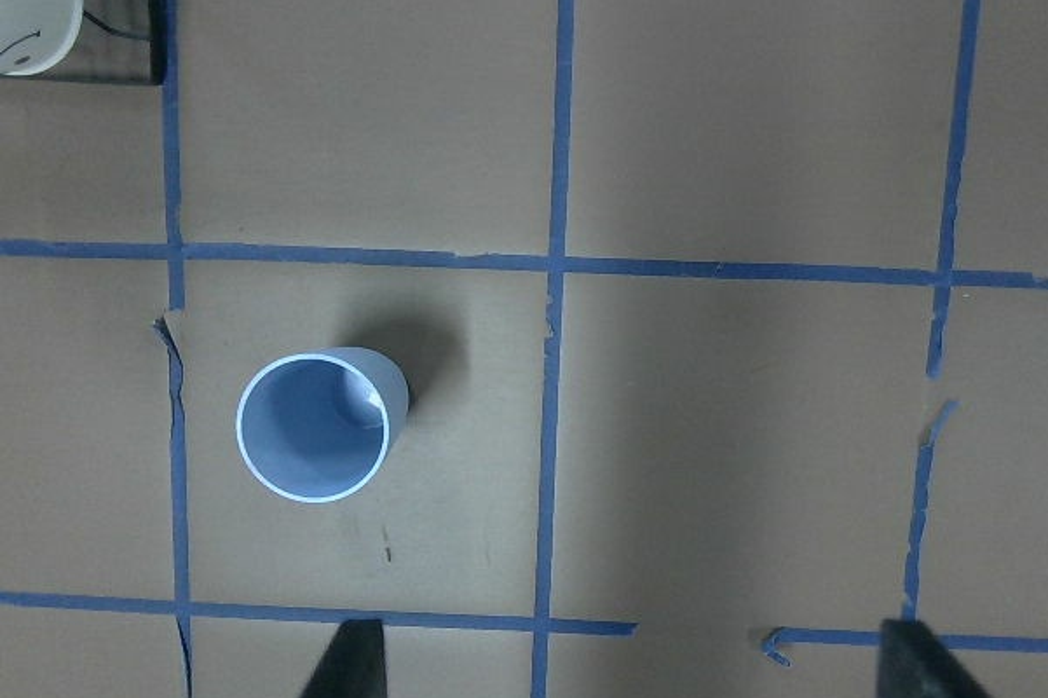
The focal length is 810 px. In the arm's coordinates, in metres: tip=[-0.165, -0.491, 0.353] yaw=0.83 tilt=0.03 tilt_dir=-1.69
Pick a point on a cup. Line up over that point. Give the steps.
Cup: pixel (319, 414)
Going straight down, the gripper lands at: (596, 369)
Offset right in the image ≈ -0.176 m
Offset up in the image ≈ -0.027 m
Image right, in the arm's axes = (cos(yaw), sin(yaw)) = (cos(0.83), sin(0.83)) = (0.675, 0.738)
Image up, in the arm's axes = (-sin(yaw), cos(yaw)) = (-0.738, 0.675)
Move = offset right · image right + offset up · image up = -0.176 · (0.675, 0.738) + (-0.027) · (-0.738, 0.675) = (-0.099, -0.148) m
Target = tip + move = (-0.165, -0.491) + (-0.099, -0.148) = (-0.264, -0.639) m
Length of the move = √((-0.099)² + (-0.148)²) = 0.178 m
Lined up before the move (within 0.02 m)? 0.178 ≥ 0.02, so no
